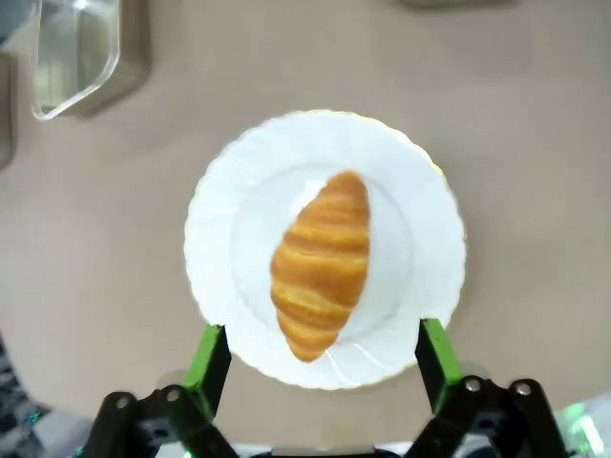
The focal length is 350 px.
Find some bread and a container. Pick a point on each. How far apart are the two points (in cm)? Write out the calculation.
Bread: pixel (321, 257), depth ≈ 22.2 cm
Container: pixel (94, 42), depth ≈ 28.5 cm
Offset in the image plane ≈ 33.2 cm
Depth offset = 28.5 − 22.2 = 6.3 cm
Total distance = √(offset in the image plane² + depth offset²) = √(33.2² + 6.3²) = 33.8 cm
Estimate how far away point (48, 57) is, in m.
0.261
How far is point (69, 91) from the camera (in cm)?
29.3
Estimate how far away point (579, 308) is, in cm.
22.5
